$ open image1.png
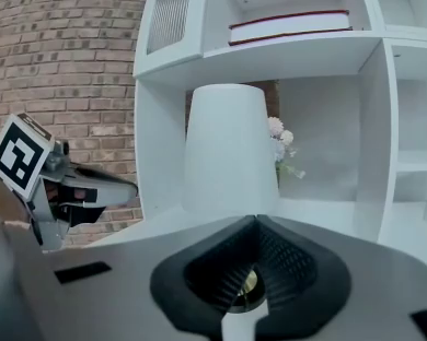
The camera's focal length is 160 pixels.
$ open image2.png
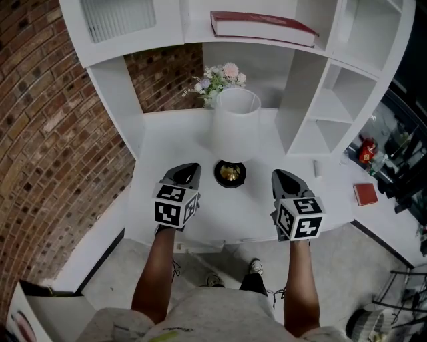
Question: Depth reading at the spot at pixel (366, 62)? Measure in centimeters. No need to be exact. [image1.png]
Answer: About 23 cm.

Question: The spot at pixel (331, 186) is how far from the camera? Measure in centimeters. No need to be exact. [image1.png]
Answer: Estimated at 76 cm.

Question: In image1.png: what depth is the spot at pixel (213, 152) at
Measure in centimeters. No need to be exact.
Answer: I'd estimate 19 cm.

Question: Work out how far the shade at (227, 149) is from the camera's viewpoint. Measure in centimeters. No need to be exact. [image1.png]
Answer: Depth: 19 cm.

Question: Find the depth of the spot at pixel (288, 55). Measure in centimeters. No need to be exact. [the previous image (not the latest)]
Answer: Approximately 29 cm.

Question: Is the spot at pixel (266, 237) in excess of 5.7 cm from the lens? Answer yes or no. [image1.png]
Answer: yes

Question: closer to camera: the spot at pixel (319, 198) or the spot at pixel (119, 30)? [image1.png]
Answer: the spot at pixel (119, 30)

